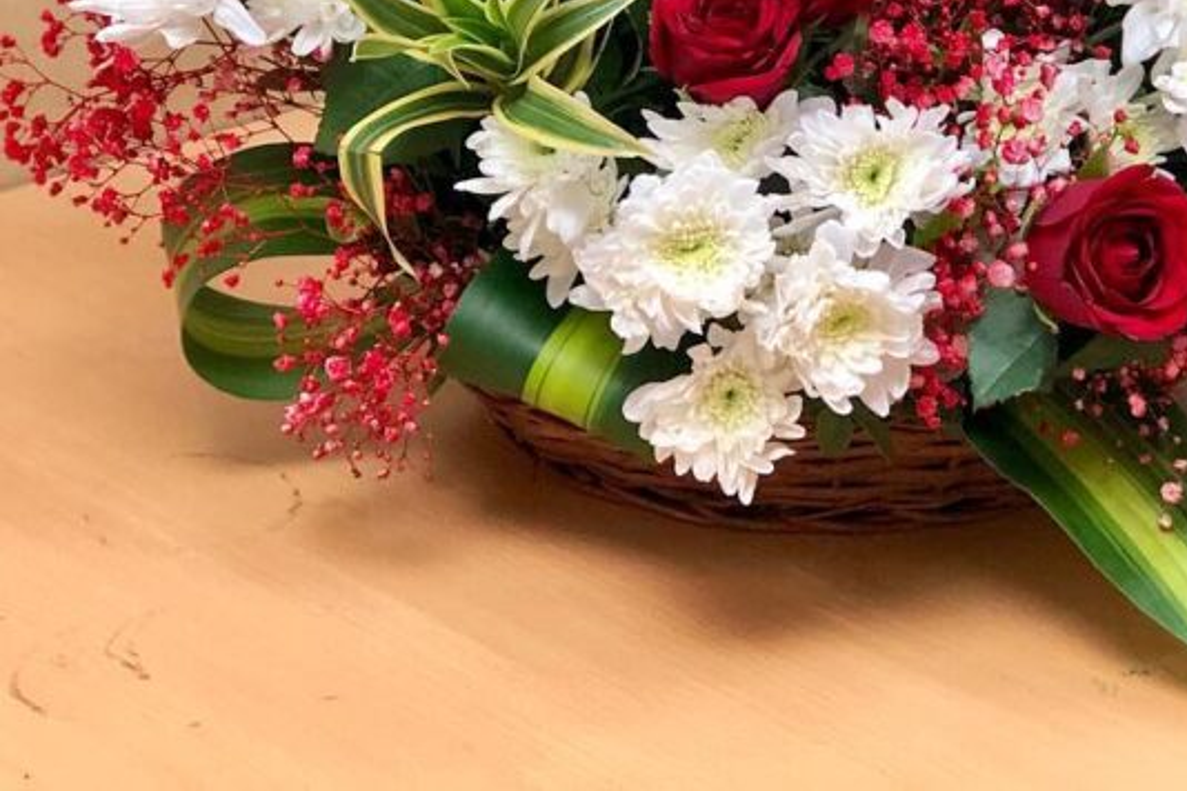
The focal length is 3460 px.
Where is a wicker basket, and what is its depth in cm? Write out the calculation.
Position in the image: (787, 489)
Edges: (490, 414), (1023, 498)
Size in the image = √((1023 − 490)² + (498 − 414)²) = 540 px
Actual size ≈ 19.5 cm
Depth = focal length × actual size / size in the image = 3460 × 19.5 / 540 = 124.9 cm
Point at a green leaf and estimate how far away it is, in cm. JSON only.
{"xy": [1150, 556], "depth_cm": 118.0}
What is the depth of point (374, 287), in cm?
123.3
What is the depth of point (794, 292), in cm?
113.4
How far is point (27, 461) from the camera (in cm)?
130.7
